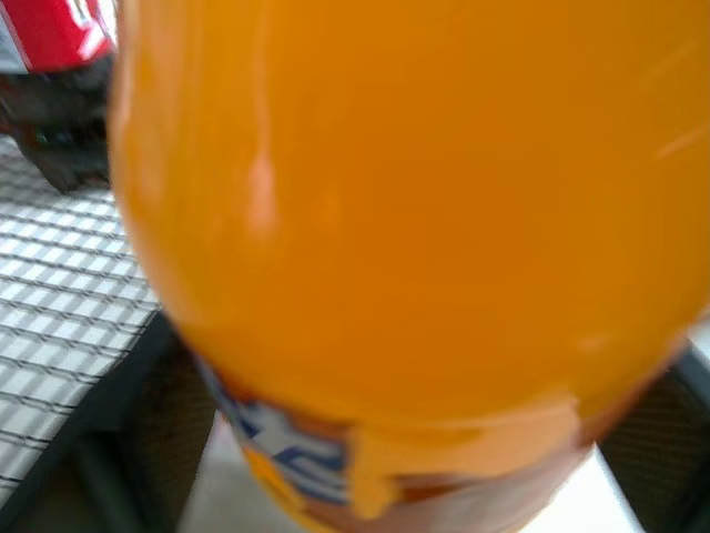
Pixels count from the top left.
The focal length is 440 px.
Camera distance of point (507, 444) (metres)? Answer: 0.062
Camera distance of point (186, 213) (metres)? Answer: 0.055
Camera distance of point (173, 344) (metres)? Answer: 0.067
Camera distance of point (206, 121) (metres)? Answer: 0.050
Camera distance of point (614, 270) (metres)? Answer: 0.051
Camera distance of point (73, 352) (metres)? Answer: 0.175
